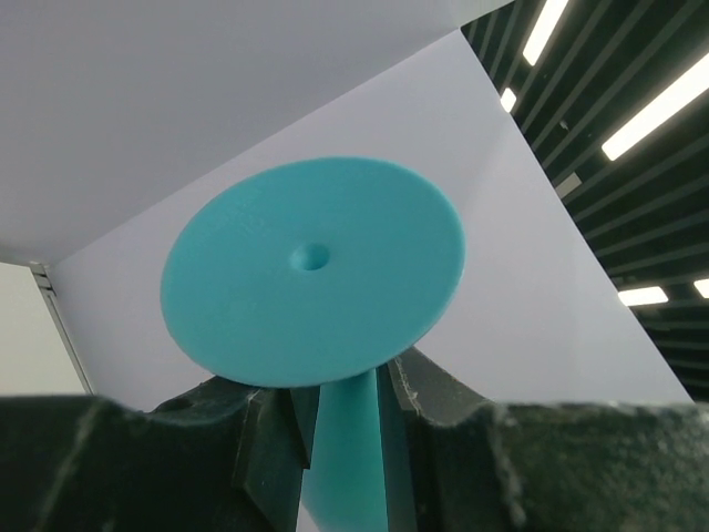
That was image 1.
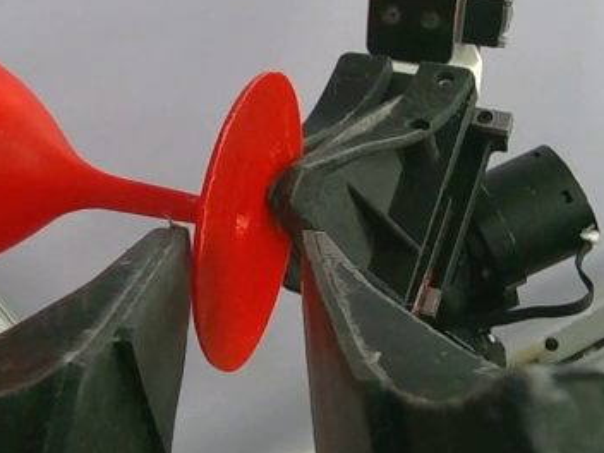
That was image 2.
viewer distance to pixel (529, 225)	327 mm.
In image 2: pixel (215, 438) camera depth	962 mm.
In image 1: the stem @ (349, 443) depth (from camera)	132 mm.
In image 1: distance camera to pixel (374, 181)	120 mm.
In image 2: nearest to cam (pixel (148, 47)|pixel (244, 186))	Pixel (244, 186).
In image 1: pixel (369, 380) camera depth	126 mm.
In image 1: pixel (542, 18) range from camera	2446 mm.
